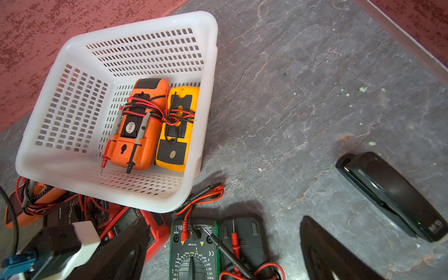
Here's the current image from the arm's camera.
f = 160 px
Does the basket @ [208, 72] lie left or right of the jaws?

Left.

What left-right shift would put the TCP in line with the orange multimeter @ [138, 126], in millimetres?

148 mm to the left.

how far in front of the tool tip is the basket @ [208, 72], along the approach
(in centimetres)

Roughly 14.9 cm.

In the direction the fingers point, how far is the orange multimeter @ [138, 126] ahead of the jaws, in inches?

Roughly 7.6 in.

